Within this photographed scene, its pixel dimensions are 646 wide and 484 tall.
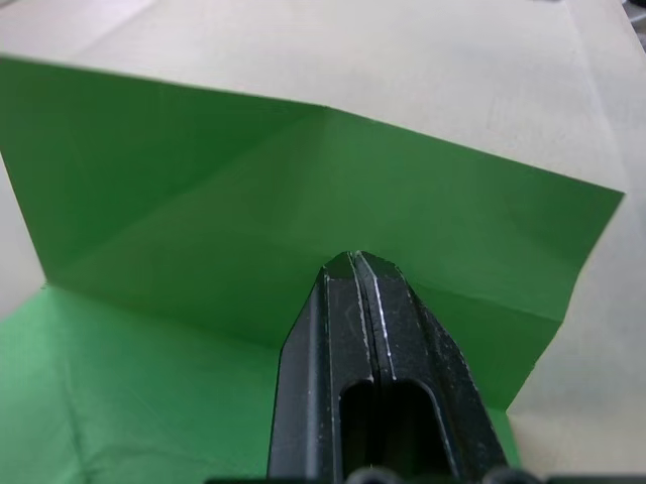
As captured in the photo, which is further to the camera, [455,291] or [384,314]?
[455,291]

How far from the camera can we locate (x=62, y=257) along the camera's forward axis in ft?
0.355

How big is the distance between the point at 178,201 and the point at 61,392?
5.8 centimetres

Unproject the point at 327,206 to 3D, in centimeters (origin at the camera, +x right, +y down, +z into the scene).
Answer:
(0.1, -0.8, 9.6)

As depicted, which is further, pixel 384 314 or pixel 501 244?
pixel 501 244

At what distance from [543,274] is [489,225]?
1.8 cm

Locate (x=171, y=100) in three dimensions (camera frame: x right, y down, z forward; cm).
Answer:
(-3.3, -3.1, 8.6)

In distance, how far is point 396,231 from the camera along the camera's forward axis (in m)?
0.097

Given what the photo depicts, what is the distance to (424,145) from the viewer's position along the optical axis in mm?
94

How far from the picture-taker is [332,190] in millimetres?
95

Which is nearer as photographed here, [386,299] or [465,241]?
[386,299]

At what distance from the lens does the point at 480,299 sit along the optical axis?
95mm

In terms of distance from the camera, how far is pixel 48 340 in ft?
0.360

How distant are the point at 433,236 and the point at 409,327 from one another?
0.121 feet

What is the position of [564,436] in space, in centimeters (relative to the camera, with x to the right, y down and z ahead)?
(6.7, 5.4, 10.9)

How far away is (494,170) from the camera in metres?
0.093

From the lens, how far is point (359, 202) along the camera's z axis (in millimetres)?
97

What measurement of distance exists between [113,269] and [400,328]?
8.2 centimetres

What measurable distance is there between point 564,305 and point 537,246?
0.052 ft

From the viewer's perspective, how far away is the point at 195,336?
0.109 metres

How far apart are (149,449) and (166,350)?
0.078 ft
